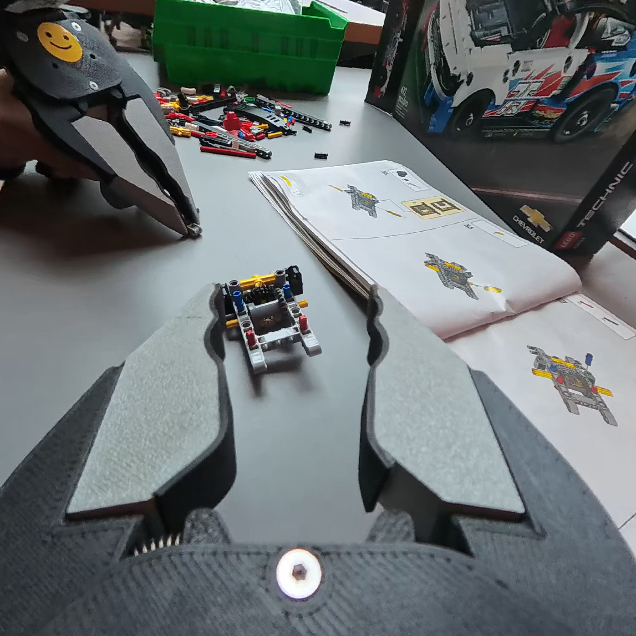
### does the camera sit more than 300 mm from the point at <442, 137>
Yes.

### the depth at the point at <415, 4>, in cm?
52.4 cm.

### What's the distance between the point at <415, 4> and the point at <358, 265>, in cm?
47.3 cm.

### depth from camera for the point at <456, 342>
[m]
0.258 m.

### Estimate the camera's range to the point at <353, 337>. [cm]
25.0 cm.

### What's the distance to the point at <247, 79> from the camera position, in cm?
58.8 cm.

